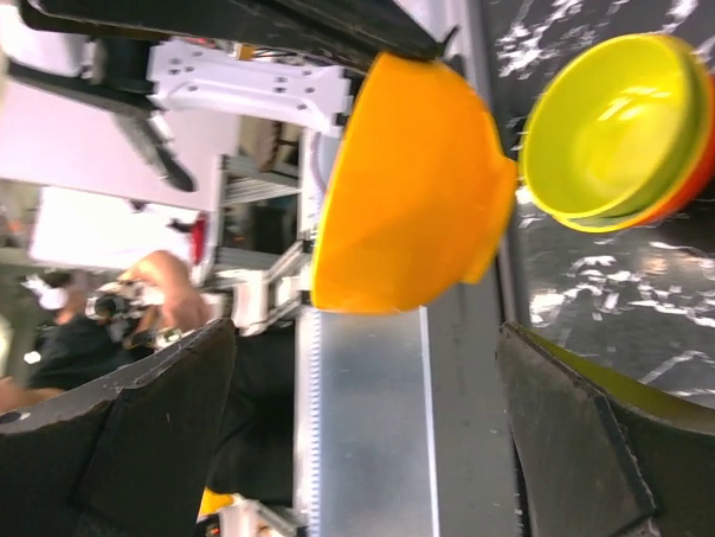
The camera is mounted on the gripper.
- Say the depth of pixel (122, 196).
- 2.105 metres or so.
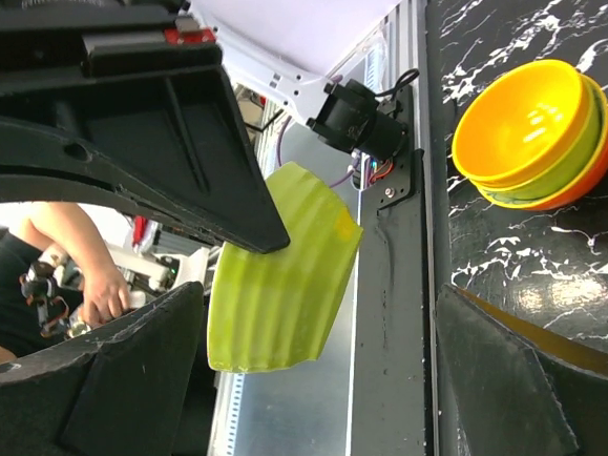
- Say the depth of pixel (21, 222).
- 1.047 metres or so.
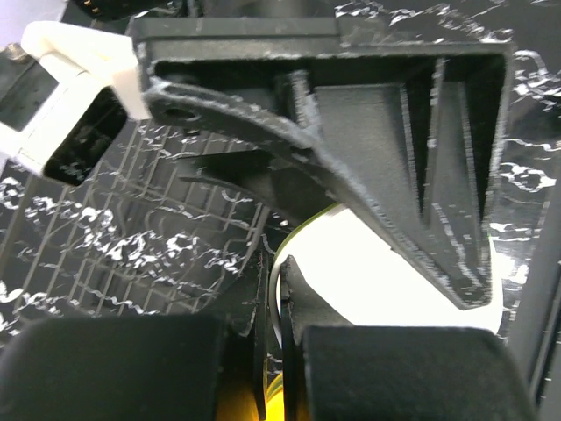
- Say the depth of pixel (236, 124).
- 0.083 metres or so.
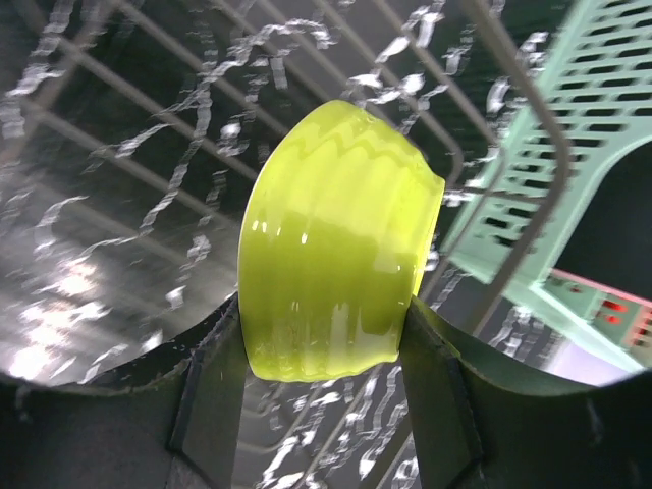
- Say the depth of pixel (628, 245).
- 0.294 metres or so.
